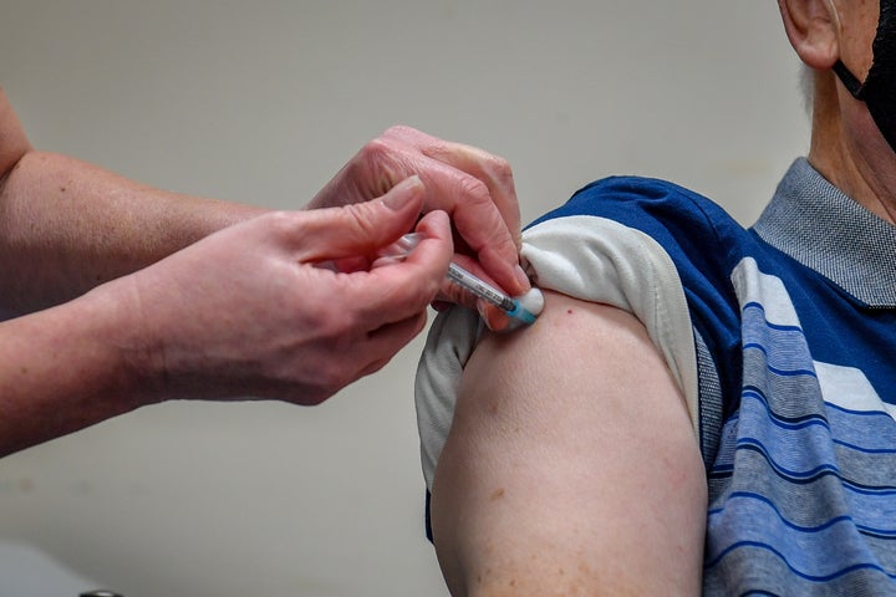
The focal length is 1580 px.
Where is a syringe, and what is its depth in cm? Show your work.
Pixel: (477, 284)
Edge pixels: (392, 244), (536, 314)
Size in the image = sqrt((536 - 392)^2 + (314 - 244)^2) = 160 px
Physical size ≈ 7.5 cm
Depth = focal length * physical size / size in the image = 1580 * 7.5 / 160 = 74.1 cm
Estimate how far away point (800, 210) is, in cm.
85.4
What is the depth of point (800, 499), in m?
0.717
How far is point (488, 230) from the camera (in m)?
0.762
